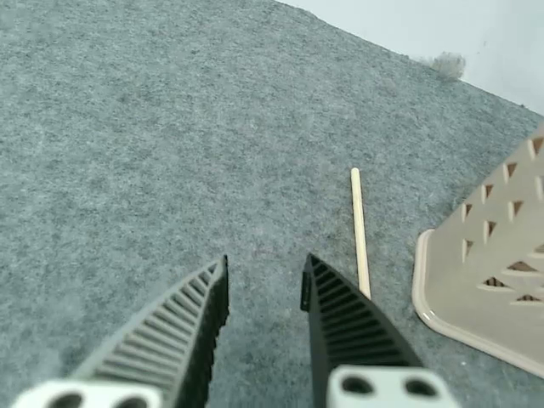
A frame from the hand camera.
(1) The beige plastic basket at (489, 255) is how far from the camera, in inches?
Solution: Looks like 6.9 in.
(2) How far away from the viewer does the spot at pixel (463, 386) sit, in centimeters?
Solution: The spot at pixel (463, 386) sits about 20.2 cm away.
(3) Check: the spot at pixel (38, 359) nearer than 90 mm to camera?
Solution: no
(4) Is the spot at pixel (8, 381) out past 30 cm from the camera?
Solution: no
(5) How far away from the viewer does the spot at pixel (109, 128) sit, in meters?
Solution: Somewhere near 0.248 m.
